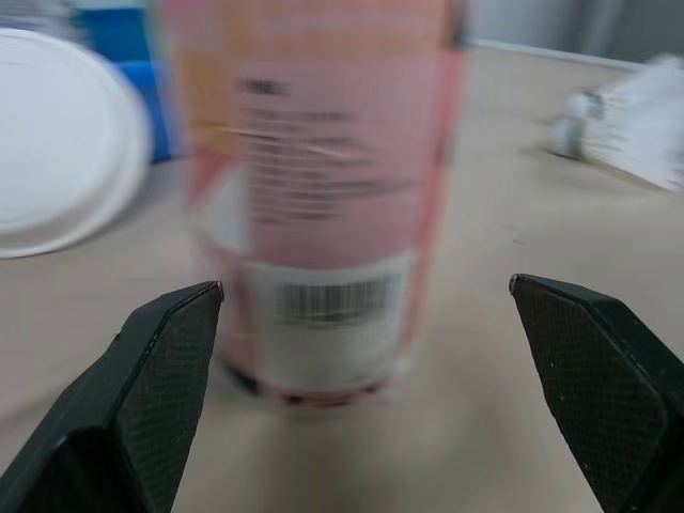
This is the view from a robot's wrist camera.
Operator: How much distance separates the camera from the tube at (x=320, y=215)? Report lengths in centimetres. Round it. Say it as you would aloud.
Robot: Eight centimetres.
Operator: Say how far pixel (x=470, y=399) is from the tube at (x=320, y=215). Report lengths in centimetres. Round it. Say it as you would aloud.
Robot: Seven centimetres.
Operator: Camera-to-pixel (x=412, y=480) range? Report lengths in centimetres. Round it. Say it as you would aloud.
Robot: Ten centimetres.
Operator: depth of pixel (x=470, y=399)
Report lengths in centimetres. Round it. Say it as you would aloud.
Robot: Eleven centimetres.
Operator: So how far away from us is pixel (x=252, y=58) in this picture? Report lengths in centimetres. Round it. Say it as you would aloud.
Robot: Seven centimetres.
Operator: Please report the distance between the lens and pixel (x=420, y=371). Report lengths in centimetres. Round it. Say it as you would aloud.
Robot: Twelve centimetres.
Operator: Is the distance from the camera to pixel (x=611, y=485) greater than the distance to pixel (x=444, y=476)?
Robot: No.
